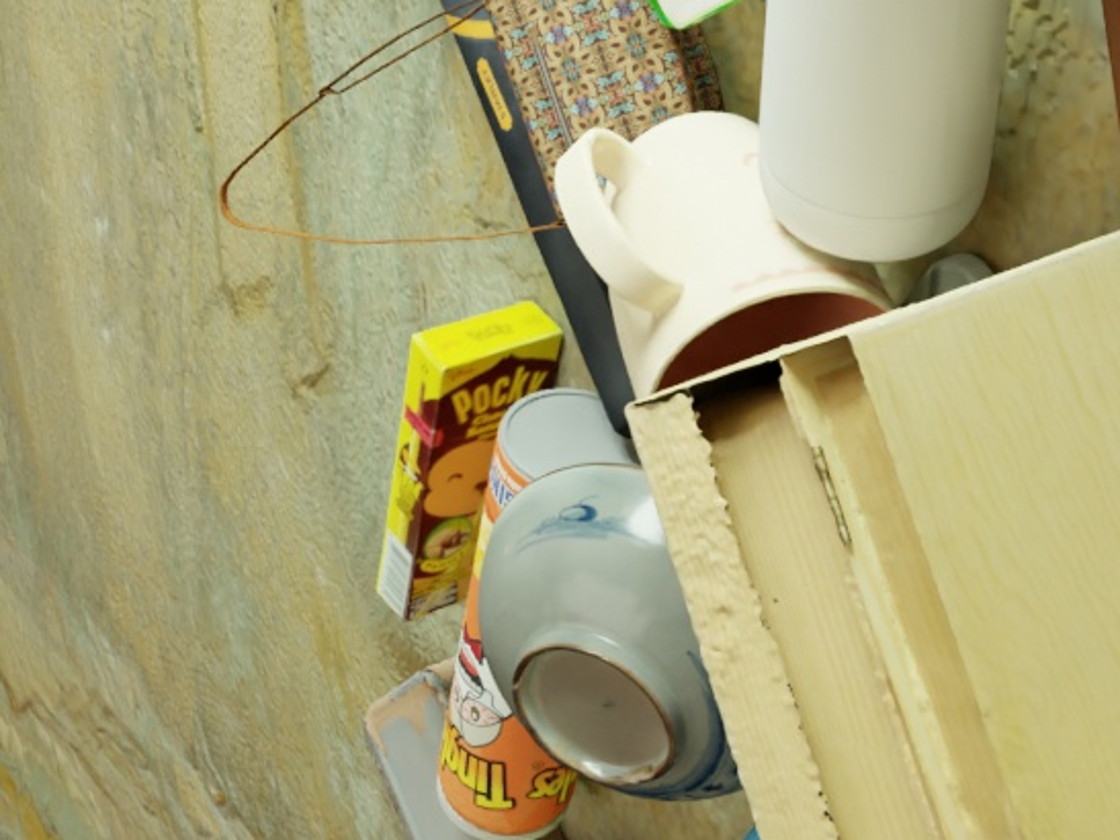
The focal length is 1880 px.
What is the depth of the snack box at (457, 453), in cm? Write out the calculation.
Edges: (489, 310), (444, 606)
Actual size ~ 12.9 cm
Size in the image = sqrt((489 - 444)**2 + (606 - 310)**2) = 299 px
Distance = focal length * actual size / size in the image = 1880 * 12.9 / 299 = 81.1 cm
